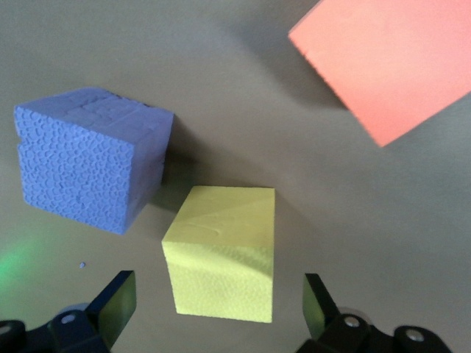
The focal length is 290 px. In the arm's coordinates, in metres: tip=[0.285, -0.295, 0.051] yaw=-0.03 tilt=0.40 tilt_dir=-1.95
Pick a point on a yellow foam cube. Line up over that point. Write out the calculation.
Yellow foam cube: at (223, 253)
Spot straight below the gripper: (219, 287)
Gap right in the picture ≈ 0.004 m
Gap up in the picture ≈ 0.026 m
Picture right, in the arm's axes = (cos(yaw), sin(yaw)) = (cos(-0.03), sin(-0.03)) = (1.000, -0.030)
Picture up, in the arm's axes = (-sin(yaw), cos(yaw)) = (0.030, 1.000)
Move = gap right × picture right + gap up × picture up = 0.004 × (1.000, -0.030) + 0.026 × (0.030, 1.000) = (0.005, 0.026) m
Target = tip + move = (0.285, -0.295) + (0.005, 0.026) = (0.290, -0.269) m
Distance to move = √(0.005² + 0.026²) = 0.026 m
Lined up already (within 0.02 m)? 0.026 ≥ 0.02, so no
